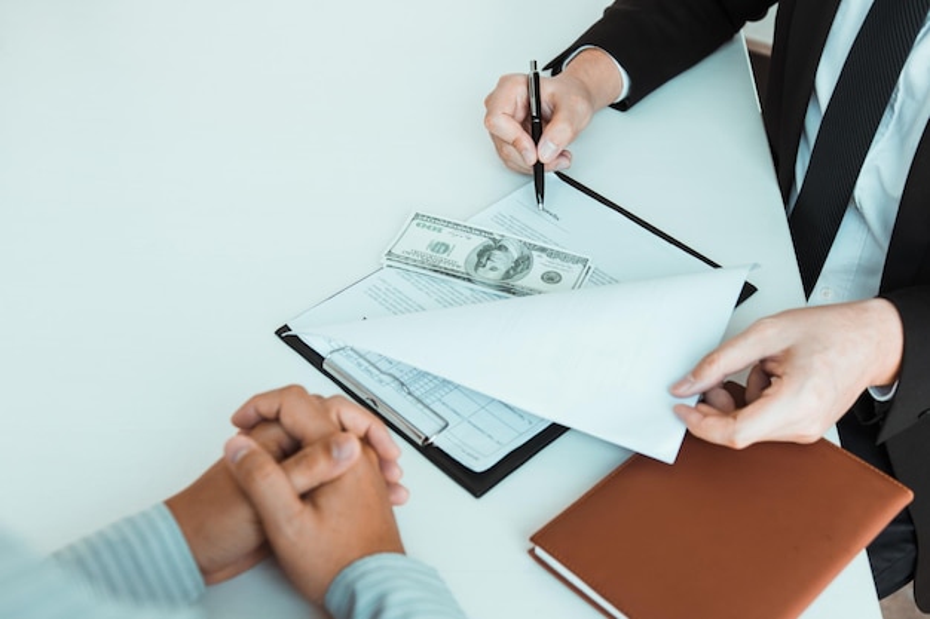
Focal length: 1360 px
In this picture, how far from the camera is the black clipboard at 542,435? 93.2 centimeters
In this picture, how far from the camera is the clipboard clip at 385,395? 95.6 centimeters
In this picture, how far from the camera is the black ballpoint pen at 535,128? 114.5 centimeters
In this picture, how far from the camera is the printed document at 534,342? 94.5 centimeters
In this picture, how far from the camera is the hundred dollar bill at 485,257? 106.1 centimeters
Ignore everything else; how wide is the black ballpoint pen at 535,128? 1.0 centimeters
